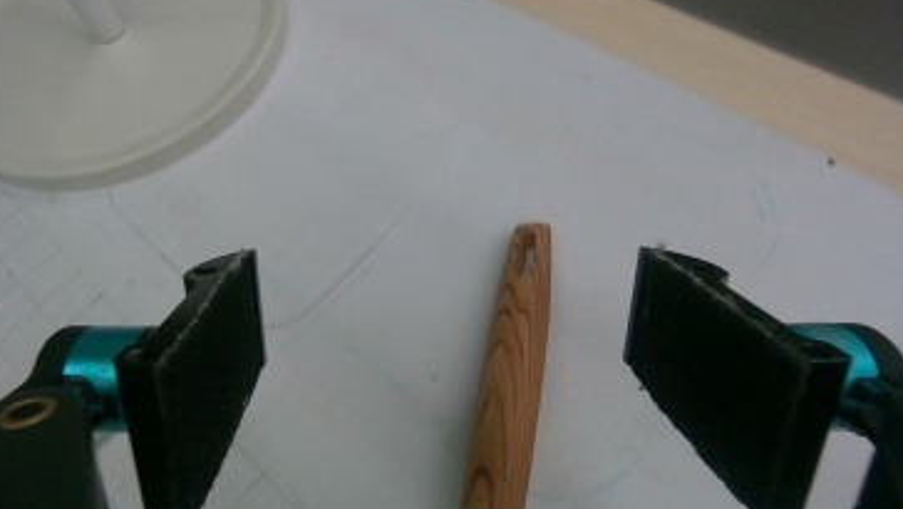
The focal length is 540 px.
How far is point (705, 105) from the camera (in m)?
0.26
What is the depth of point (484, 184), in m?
0.25
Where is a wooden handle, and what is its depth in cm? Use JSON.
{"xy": [514, 358], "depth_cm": 19.4}
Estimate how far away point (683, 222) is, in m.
0.23
